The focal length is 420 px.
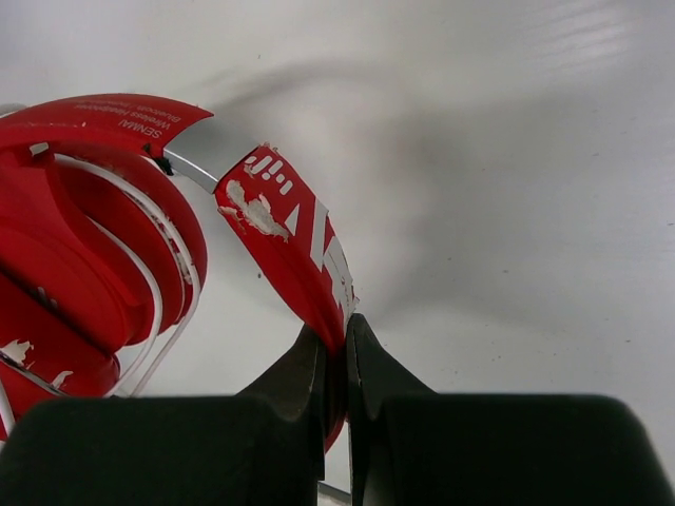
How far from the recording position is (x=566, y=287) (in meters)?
0.188

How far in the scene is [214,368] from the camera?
40.8 cm

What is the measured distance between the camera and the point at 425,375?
26.1 cm

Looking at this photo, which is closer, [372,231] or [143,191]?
[143,191]

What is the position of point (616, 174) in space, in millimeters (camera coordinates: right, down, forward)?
(104, -32, 158)

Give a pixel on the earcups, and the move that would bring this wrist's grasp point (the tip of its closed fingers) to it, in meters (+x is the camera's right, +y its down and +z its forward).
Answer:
(95, 265), offset (-0.080, -0.019, -0.012)

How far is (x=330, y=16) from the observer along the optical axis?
0.189m

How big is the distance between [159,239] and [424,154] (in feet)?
0.399

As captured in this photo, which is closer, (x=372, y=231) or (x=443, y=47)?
(x=443, y=47)

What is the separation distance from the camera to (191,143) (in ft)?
0.311

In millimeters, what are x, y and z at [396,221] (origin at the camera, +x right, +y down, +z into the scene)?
(27, -19, 221)

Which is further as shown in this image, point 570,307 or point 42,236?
point 570,307

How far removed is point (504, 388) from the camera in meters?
0.233

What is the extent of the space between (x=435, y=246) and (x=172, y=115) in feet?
0.484

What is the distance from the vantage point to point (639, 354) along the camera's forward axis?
184 millimetres

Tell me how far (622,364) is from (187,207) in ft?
0.671

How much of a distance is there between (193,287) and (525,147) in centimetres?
14.9

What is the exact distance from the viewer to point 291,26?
20.1 cm
